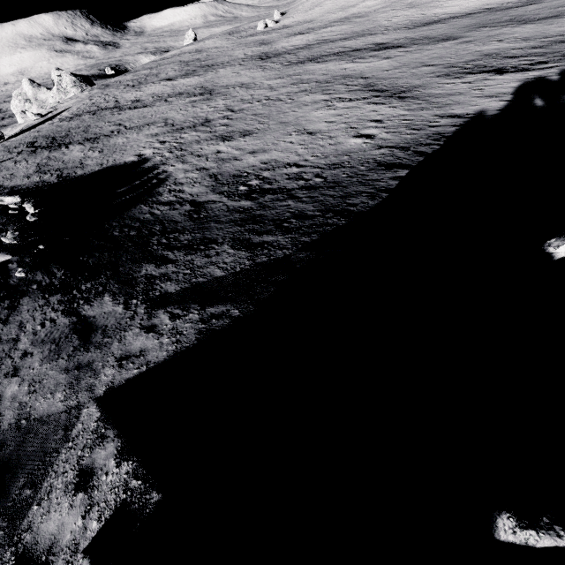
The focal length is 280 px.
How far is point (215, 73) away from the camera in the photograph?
5178 centimetres

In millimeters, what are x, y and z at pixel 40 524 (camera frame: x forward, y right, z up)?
(4430, -3800, -3800)

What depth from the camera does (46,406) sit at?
714cm

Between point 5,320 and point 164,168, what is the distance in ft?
51.9

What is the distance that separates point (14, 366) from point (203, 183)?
14.0m

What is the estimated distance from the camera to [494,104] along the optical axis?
19.0 metres

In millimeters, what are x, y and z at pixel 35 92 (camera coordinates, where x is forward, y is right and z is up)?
(69875, -61031, 47056)

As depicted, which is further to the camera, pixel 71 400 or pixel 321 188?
pixel 321 188

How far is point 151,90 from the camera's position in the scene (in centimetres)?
5131

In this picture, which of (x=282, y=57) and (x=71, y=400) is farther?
(x=282, y=57)

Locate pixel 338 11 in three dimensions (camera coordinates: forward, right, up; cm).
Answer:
(7888, 1565, 7579)

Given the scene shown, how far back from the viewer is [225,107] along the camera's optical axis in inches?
1291

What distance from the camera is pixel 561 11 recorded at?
37.1 meters

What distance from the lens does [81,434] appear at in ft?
19.2

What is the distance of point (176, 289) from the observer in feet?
33.6

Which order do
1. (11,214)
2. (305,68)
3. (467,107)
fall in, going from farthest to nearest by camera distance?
(305,68) > (467,107) > (11,214)

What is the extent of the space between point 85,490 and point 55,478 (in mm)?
1303

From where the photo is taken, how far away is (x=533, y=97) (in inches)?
730

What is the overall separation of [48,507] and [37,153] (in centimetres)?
4021

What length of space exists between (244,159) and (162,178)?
244 inches

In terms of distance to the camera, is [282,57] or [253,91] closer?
[253,91]

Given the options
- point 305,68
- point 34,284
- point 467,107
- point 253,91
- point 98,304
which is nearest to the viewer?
point 98,304

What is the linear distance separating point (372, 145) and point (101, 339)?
1807 centimetres
